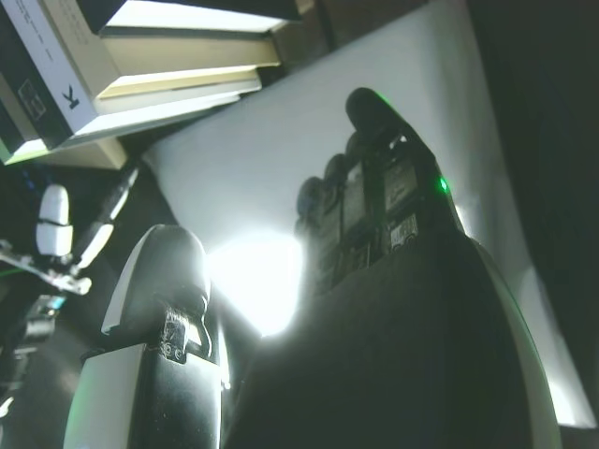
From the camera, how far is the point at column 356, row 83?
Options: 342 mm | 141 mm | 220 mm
342 mm
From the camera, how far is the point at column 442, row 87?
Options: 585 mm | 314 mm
314 mm
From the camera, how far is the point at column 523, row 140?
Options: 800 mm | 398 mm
398 mm
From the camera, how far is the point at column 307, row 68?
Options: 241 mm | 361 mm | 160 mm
361 mm
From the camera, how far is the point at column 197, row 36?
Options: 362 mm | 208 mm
208 mm
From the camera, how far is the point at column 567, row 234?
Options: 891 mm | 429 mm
429 mm
